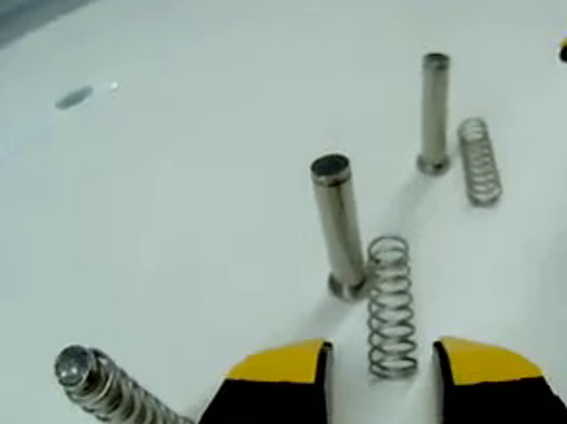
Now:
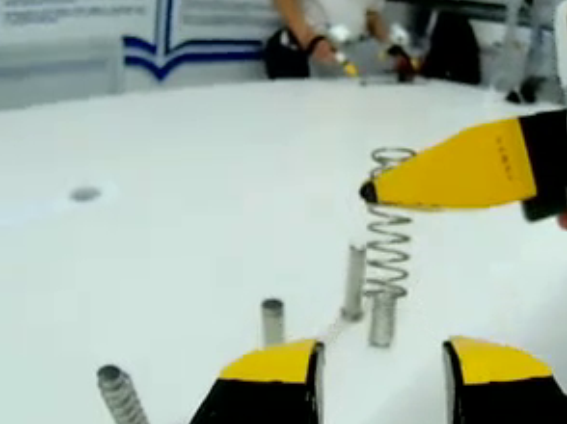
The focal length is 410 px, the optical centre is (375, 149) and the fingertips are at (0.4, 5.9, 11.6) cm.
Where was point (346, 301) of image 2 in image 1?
[424, 146]
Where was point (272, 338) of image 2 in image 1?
[329, 218]
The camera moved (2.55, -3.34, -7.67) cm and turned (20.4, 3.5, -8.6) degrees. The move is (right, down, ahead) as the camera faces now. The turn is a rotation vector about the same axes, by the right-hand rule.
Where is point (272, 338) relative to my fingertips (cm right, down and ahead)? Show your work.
Match in image 1: (329, 218)
Lens distortion: too large to triangulate
Depth ~ 18.3 cm
Right of the camera ~ -5.1 cm
Down from the camera ~ 9.4 cm
From the fingertips = (right, down, depth) - fingertips = (-5.1, 9.4, 18.3) - (0.4, 5.9, 11.6) = (-5.5, 3.5, 6.7) cm
Would the fingertips close on that exact spot? no
